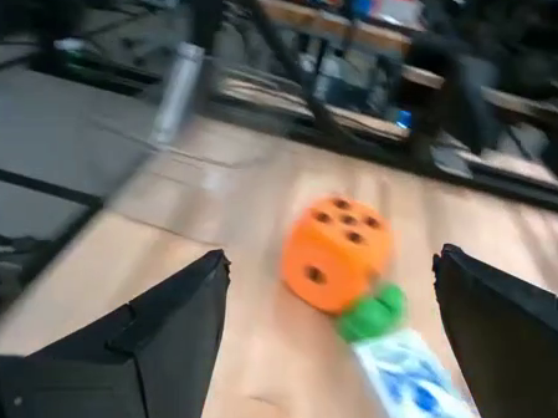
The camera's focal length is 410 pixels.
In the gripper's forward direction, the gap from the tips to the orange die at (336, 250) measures 211 mm.
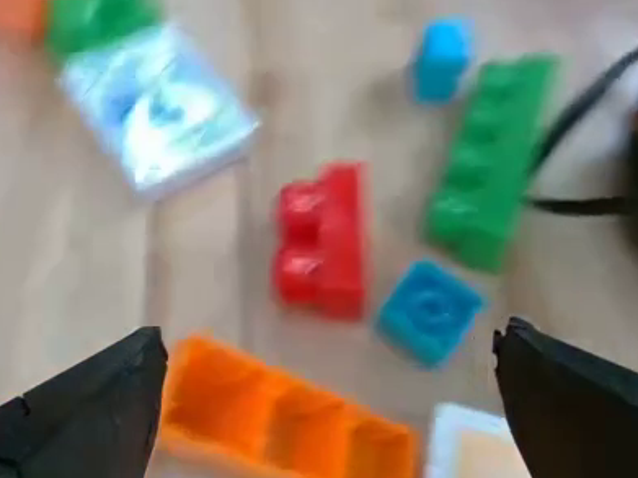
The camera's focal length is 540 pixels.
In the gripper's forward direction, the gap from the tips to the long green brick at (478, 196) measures 136 mm.
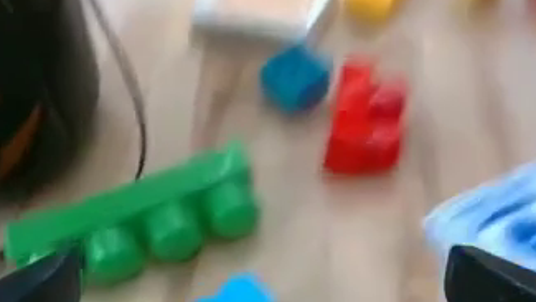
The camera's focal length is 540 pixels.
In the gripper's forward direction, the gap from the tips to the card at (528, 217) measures 125 mm.
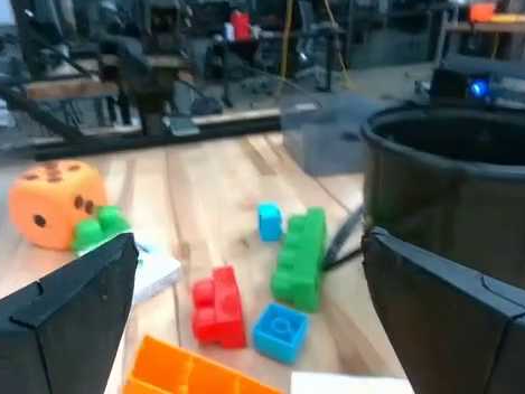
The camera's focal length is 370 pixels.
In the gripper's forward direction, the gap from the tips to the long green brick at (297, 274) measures 165 mm.
